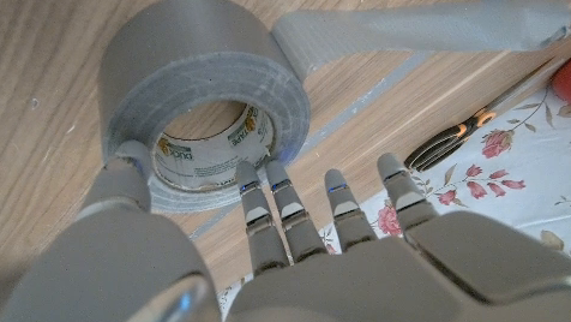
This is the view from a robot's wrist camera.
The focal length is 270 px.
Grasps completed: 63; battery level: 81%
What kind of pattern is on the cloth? The cloth has a floral pattern of pinkish-red flowers on a pale background.
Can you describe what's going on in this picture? A grey robotic hand is reaching toward a roll of silver-grey duct tape with its end pulled loose. The tape is on a wood-grain surface, and a pair of scissors with black and orange handles lies nearby on a floral cloth.
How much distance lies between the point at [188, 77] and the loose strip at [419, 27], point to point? around 8 in
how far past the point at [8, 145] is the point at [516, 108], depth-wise around 11 in
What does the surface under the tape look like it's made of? It looks like wood or a wood-effect laminate.
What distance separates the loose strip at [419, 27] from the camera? around 9 in
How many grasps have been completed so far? 63 grasps have been completed.
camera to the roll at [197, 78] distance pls around 5 in
